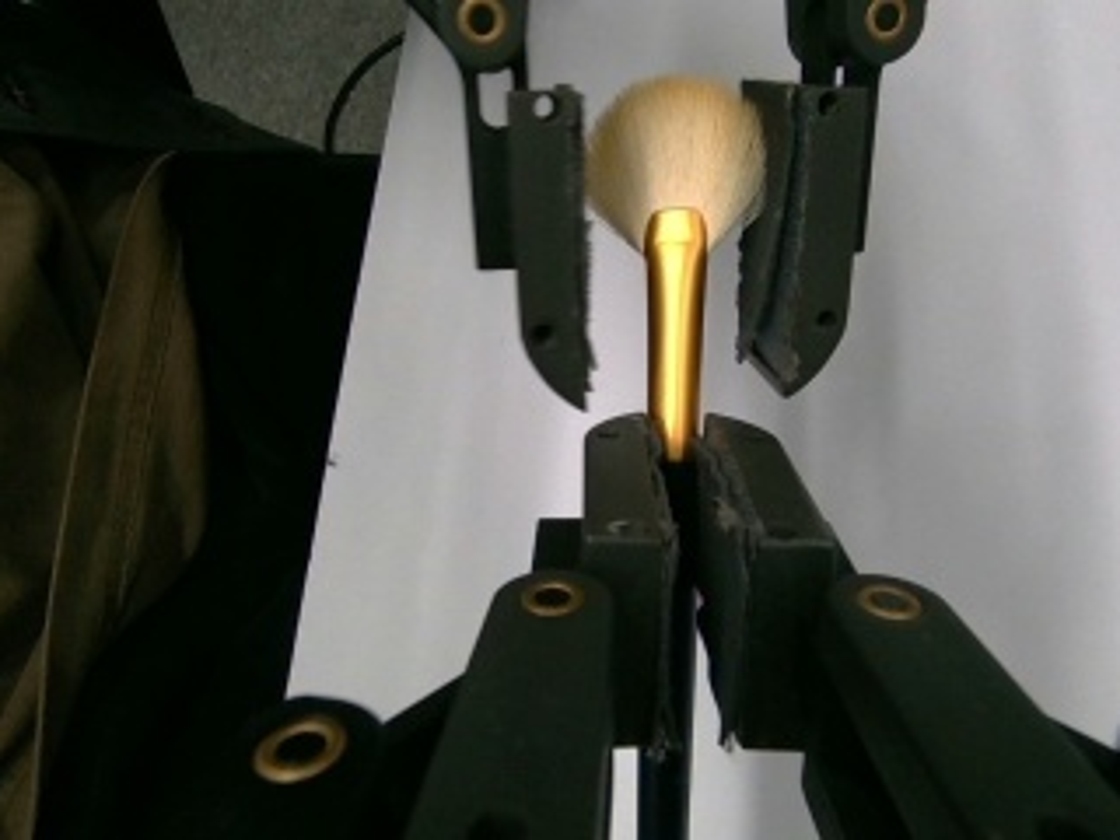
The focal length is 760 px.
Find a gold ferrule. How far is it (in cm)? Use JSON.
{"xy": [677, 225], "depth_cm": 8.9}
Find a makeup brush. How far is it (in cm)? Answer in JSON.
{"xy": [677, 134], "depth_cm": 9.0}
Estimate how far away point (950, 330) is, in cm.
22.3
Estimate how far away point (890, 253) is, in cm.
23.2
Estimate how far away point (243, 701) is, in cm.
28.7
